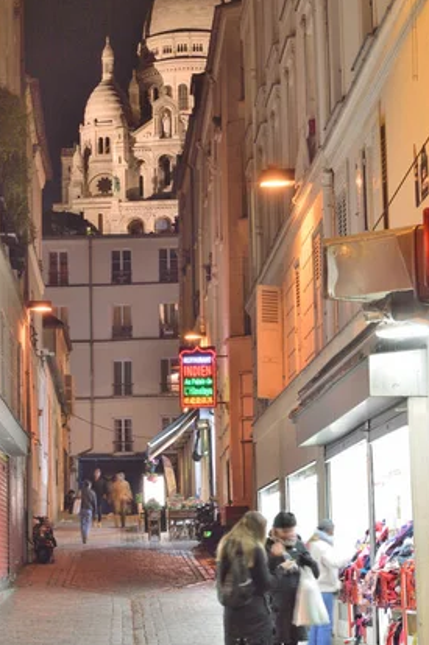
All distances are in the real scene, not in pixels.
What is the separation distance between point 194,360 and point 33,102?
868 centimetres

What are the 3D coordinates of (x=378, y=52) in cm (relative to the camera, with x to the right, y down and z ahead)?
(160, -265, 1634)

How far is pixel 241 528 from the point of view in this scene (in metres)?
14.1

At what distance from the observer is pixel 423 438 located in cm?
1481

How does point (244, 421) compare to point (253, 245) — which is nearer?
point (253, 245)

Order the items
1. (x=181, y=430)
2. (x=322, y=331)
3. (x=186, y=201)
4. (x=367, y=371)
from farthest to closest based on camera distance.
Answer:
(x=186, y=201), (x=181, y=430), (x=322, y=331), (x=367, y=371)

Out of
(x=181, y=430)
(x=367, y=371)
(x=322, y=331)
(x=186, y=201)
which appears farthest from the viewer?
(x=186, y=201)

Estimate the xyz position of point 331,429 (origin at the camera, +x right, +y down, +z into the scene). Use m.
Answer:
(1.39, 1.27, 19.92)

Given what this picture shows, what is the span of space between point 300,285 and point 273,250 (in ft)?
10.4

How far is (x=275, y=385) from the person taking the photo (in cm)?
2931

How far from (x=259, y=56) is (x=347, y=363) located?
15963mm

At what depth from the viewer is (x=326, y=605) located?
18816 mm

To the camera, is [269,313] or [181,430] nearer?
[269,313]

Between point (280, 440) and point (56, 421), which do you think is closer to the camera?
point (280, 440)

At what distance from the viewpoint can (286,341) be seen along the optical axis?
28902mm

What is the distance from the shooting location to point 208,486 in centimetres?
5858

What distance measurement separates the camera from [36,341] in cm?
4902

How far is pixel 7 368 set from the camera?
33.9 metres

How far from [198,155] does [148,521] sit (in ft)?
51.4

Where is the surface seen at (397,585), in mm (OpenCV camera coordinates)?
(1745, 2513, 16069)

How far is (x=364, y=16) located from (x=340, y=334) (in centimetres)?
387

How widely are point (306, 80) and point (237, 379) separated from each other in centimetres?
2105

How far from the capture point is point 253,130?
3332 cm
